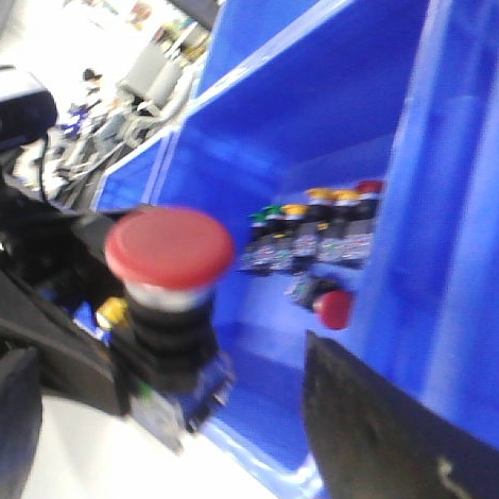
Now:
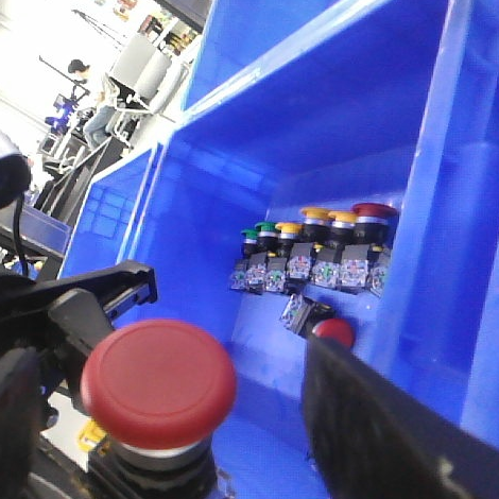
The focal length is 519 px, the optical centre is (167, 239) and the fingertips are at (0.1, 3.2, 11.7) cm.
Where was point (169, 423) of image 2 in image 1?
[177, 268]
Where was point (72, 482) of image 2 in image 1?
[96, 353]
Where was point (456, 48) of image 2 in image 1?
[443, 12]
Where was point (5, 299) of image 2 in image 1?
[34, 220]
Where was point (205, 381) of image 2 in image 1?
[207, 246]
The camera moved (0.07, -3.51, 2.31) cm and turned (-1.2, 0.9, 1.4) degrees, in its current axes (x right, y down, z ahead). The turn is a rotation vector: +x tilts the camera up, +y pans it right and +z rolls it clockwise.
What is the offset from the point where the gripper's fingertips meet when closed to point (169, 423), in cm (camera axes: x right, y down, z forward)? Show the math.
Match in image 1: (177, 268)
Lens distortion: small
Without the rotation = (177, 268) rotated by (1.2, -0.9, -1.4) degrees = (169, 257)
Shift in y = 257 - 423 = -166 px
Pixels from centre = 257 - 239 = 18 px
Depth = (focal length · move down - pixels from centre · move ahead) / shift = (519 · (-3.51) - 18 · 2.31) / (-166) = (-1821.69 - 41.58) / (-166) = -1863.27 / (-166) = 11.2 cm
Right of the camera = (x - centre x) · depth / focal length = (169 - 167) · 11.2 / 519 = 0.0 cm
Down from the camera = (y - centre y) · depth / focal length = (423 - 239) · 11.2 / 519 = 4.0 cm
From the fingertips = (right, down, depth) - fingertips = (0.0, 4.0, 11.2) - (0.1, 3.2, 11.7) = (-0.1, 0.8, -0.5) cm
Between the fingers? yes
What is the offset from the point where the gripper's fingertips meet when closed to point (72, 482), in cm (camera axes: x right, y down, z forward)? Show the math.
Match in image 1: (96, 353)
Lens distortion: small
Without the rotation = (96, 353) rotated by (1.2, -0.9, -1.4) degrees = (91, 344)
Shift in y = 344 - 482 = -138 px
Pixels from centre = 344 - 239 = 105 px
Depth = (focal length · move down - pixels from centre · move ahead) / shift = (519 · (-3.51) - 105 · 2.31) / (-138) = (-1821.69 - 242.55) / (-138) = -2064.24 / (-138) = 15.0 cm
Right of the camera = (x - centre x) · depth / focal length = (72 - 167) · 15.0 / 519 = -2.7 cm
Down from the camera = (y - centre y) · depth / focal length = (482 - 239) · 15.0 / 519 = 7.0 cm
From the fingertips = (right, down, depth) - fingertips = (-2.7, 7.0, 15.0) - (0.1, 3.2, 11.7) = (-2.8, 3.8, 3.3) cm
Between the fingers? no
